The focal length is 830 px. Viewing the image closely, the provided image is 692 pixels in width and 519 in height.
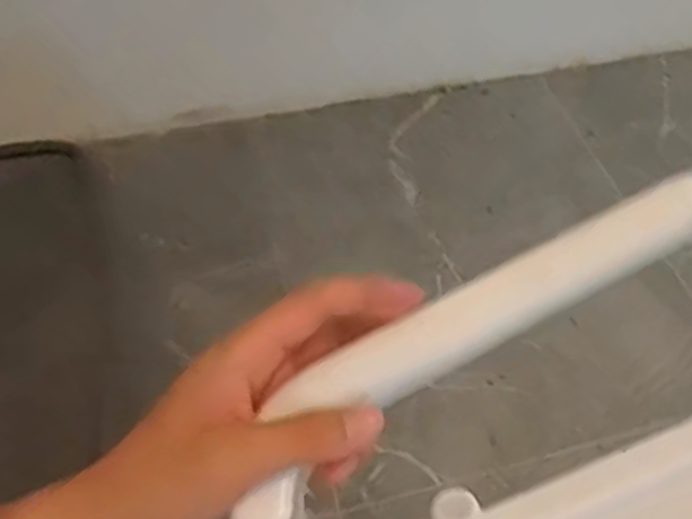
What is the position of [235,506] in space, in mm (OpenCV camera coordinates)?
(-43, 98, 333)

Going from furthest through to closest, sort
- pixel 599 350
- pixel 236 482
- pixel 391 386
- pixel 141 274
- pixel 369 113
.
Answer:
pixel 369 113, pixel 599 350, pixel 141 274, pixel 391 386, pixel 236 482

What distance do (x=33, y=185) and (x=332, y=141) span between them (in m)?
0.65

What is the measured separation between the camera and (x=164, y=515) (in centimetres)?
32.6

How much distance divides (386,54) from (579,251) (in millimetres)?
1379

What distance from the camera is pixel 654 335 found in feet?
4.21

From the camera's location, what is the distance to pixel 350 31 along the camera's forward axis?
64.25 inches

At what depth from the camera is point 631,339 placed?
129.0 centimetres

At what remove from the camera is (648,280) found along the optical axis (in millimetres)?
1278

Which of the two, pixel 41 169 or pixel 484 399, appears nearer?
pixel 41 169

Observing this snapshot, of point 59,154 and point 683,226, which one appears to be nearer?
point 683,226

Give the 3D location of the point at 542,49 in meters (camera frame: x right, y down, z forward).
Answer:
(0.422, -0.447, 1.771)

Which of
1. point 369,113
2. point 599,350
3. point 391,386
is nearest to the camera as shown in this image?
point 391,386

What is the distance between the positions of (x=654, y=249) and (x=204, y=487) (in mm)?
226

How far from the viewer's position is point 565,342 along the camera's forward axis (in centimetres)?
130.1

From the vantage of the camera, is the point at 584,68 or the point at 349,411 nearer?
the point at 349,411

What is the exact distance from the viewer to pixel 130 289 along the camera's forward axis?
974 mm

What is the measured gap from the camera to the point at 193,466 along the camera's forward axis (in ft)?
1.05

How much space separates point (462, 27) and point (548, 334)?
705 mm

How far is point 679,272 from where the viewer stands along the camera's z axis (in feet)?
4.15

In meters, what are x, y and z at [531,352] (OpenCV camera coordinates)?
(0.298, 0.150, 1.304)

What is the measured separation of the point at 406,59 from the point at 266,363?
144.5 cm

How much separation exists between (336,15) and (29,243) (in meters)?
0.81
